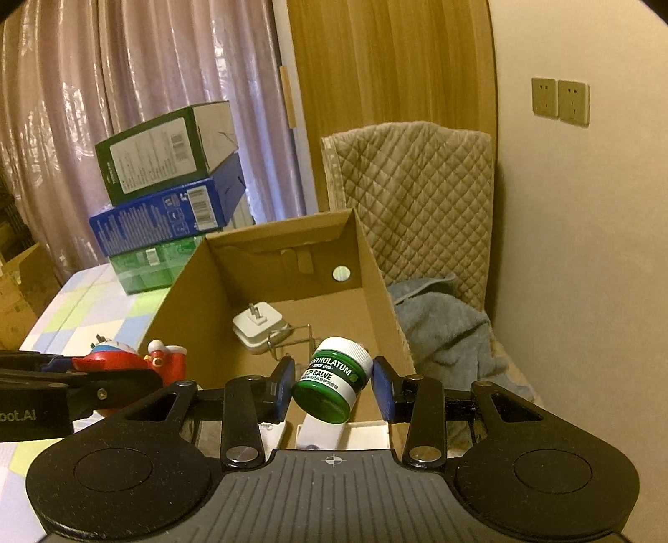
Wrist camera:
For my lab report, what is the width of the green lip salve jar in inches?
0.9
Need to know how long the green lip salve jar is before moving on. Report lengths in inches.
1.5
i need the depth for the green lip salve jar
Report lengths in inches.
4.7
